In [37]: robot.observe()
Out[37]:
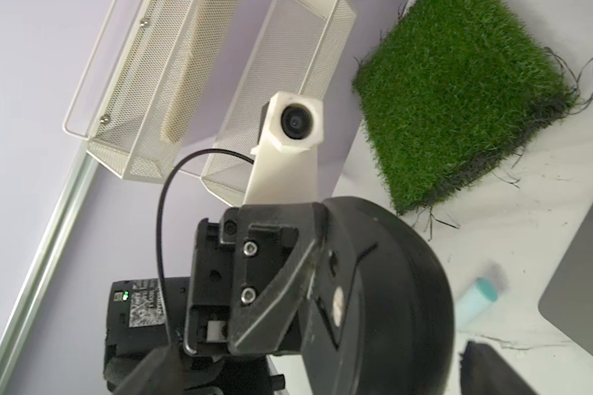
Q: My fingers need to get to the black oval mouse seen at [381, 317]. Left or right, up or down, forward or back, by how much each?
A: Right 16 mm, up 7 mm, forward 8 mm.
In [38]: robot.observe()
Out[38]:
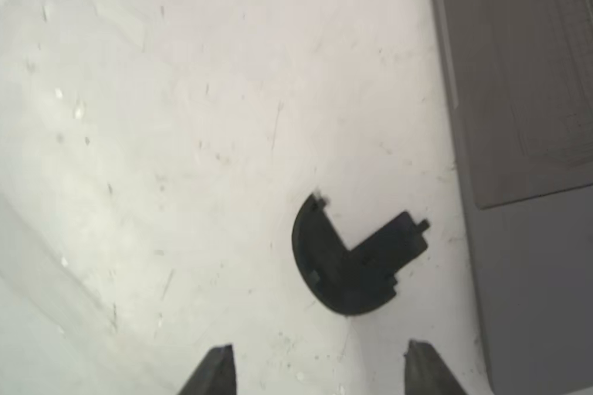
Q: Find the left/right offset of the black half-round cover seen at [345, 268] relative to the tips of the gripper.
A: Right 12 mm.
